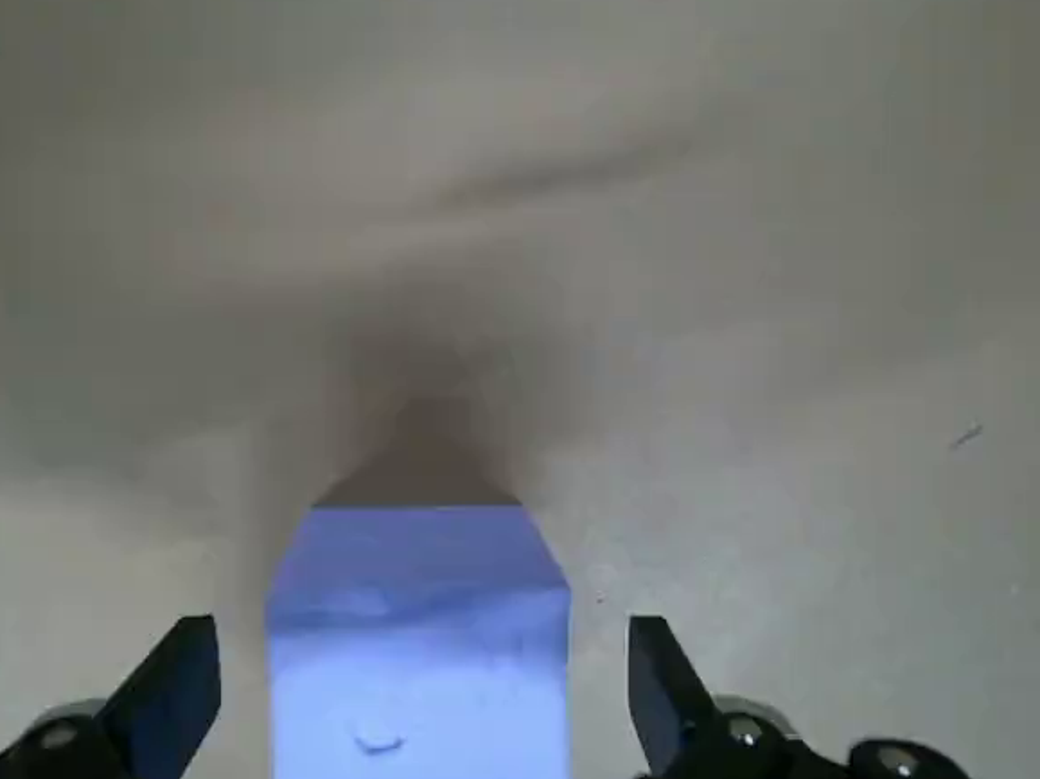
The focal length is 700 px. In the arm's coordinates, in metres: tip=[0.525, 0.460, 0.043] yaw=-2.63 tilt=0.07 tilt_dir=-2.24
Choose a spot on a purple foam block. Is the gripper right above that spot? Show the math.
Purple foam block: pixel (419, 618)
Going straight down, the gripper lands at: (429, 621)
Gap right in the picture ≈ -0.002 m
Gap up in the picture ≈ 0.013 m
Picture right, in the arm's axes = (cos(yaw), sin(yaw)) = (cos(-2.63), sin(-2.63)) = (-0.872, -0.490)
Picture up, in the arm's axes = (-sin(yaw), cos(yaw)) = (0.490, -0.872)
Move = gap right × picture right + gap up × picture up = -0.002 × (-0.872, -0.490) + 0.013 × (0.490, -0.872) = (0.008, -0.010) m
Goal = tip + move = (0.525, 0.460) + (0.008, -0.010) = (0.533, 0.450) m
Length of the move = √(0.008² + (-0.010)²) = 0.013 m
Lined up (within 0.02 m)? 0.013 < 0.02, so yes
